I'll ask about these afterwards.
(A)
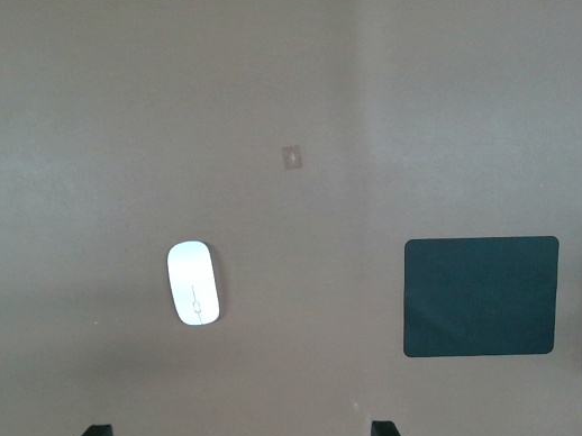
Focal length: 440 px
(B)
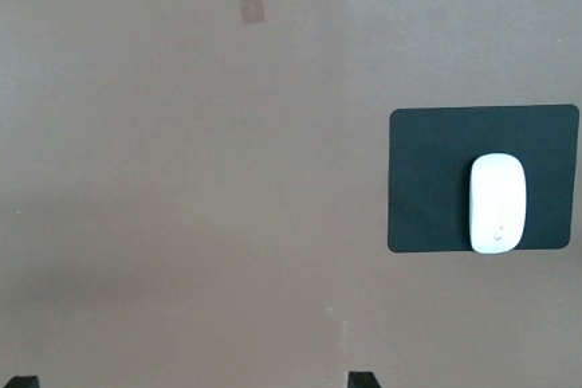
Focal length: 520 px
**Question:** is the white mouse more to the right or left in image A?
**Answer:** left

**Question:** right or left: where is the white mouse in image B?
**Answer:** right

